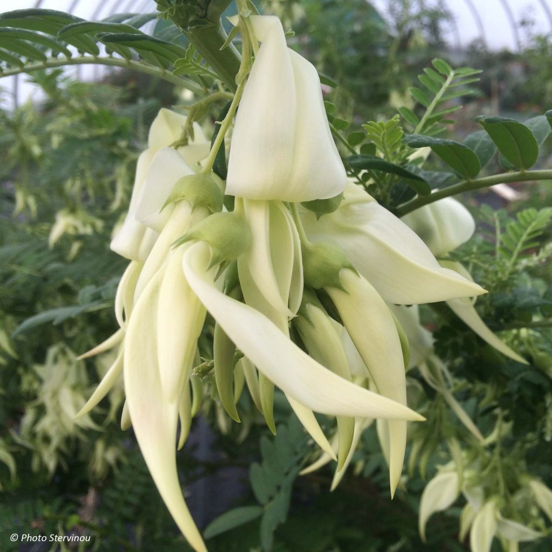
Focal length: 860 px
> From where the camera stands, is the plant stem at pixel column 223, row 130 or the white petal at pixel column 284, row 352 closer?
The white petal.
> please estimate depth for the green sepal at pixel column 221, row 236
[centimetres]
19.9 centimetres.
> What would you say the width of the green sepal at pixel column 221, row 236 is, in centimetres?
1.1 centimetres.
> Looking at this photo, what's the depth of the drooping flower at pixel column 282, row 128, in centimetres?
19.9 centimetres.
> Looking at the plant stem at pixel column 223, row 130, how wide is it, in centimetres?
0.2 centimetres.
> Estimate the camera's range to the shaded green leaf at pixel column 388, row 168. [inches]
10.5 inches.
